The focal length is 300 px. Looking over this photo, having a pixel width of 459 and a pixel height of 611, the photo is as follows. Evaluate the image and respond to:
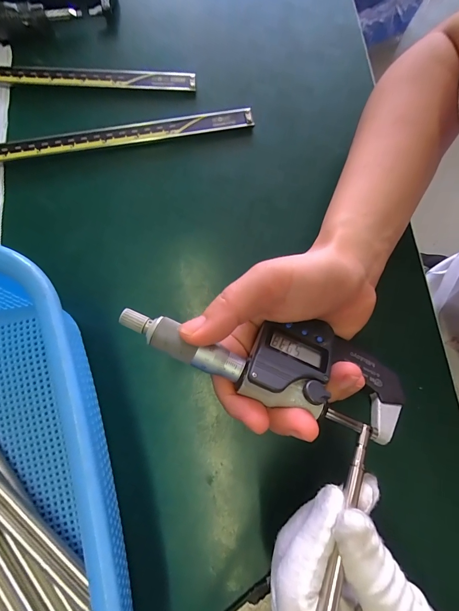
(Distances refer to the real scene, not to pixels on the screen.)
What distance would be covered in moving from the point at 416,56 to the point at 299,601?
321mm

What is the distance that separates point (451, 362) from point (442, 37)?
0.806 ft

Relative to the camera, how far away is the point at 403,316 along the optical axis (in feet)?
0.816

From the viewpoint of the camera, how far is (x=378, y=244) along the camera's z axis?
0.176 m

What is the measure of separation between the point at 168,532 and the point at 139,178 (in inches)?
10.35

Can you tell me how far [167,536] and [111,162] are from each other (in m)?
0.278

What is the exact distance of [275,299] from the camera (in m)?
0.151

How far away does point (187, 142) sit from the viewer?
24.2 centimetres

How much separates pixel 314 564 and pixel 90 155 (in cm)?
29.4

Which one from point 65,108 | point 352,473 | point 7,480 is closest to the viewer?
point 352,473

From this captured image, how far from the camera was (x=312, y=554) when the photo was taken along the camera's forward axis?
13.1 cm

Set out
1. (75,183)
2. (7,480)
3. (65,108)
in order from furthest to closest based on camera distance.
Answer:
(65,108) → (75,183) → (7,480)

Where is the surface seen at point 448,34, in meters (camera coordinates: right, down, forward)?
(0.147, -0.183, 0.200)

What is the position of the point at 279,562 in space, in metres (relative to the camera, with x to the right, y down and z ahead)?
(0.024, 0.123, 0.142)

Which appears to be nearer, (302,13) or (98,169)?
(98,169)

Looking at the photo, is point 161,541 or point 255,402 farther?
point 161,541

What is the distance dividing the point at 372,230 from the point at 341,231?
0.020 meters

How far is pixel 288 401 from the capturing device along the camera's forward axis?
155 millimetres

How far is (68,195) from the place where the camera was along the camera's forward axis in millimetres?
231

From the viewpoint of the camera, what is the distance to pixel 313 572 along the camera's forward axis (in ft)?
0.423

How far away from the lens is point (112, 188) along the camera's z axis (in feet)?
0.780

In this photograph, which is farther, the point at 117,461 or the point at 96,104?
the point at 96,104

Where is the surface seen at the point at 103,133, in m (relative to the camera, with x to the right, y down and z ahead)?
(-0.100, -0.137, 0.237)
